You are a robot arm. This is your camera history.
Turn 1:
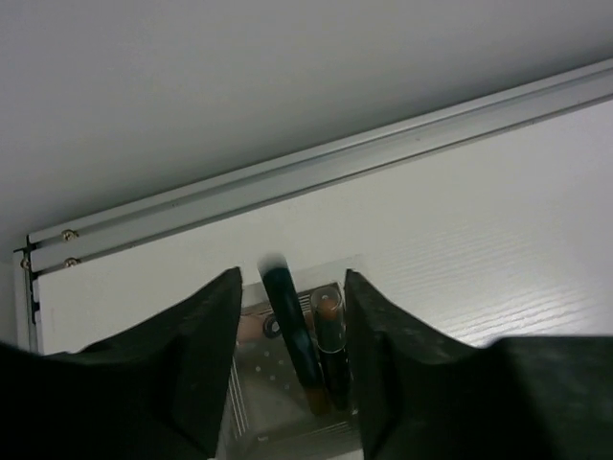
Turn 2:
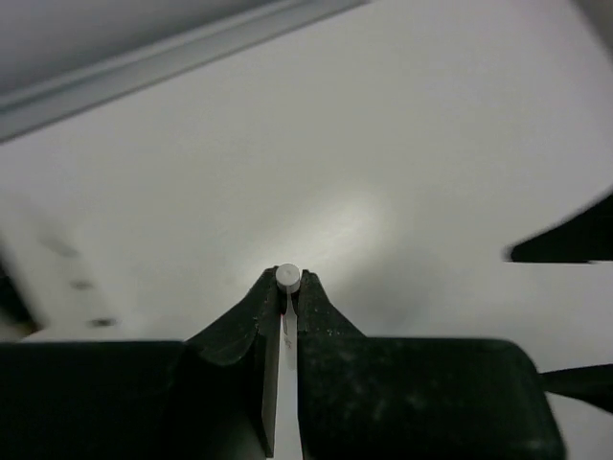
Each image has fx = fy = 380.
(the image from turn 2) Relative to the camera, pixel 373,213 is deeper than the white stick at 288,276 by 29.9 cm.
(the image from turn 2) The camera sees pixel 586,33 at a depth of 61.5 cm.
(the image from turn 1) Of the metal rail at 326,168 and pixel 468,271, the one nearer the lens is pixel 468,271.
